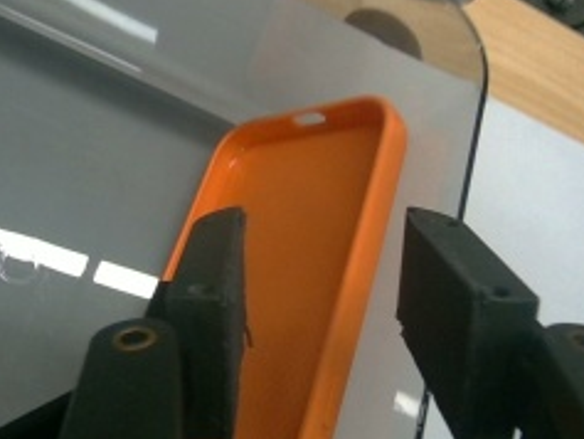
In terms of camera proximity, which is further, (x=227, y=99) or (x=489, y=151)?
(x=489, y=151)

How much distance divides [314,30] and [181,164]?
9.2 centimetres

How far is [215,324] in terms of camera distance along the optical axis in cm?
7.3

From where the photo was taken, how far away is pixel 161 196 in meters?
0.20

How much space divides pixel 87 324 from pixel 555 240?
21.4 centimetres

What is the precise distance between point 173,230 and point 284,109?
0.234ft

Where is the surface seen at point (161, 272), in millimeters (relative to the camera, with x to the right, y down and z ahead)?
(-46, 19, 188)

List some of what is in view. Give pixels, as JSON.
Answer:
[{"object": "orange plastic phone case", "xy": [309, 289]}]

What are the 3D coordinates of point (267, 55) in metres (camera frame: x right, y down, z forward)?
(-0.011, -0.070, 0.230)

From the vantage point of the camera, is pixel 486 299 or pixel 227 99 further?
pixel 227 99

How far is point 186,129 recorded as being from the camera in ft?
0.68

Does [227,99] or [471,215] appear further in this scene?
[471,215]

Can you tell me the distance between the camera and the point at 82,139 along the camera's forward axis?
191 mm

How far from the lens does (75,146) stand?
189mm

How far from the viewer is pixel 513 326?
71 millimetres

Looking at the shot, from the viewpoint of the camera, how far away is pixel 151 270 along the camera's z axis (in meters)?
0.19

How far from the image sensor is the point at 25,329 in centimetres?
16.7

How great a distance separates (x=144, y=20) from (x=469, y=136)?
0.15m
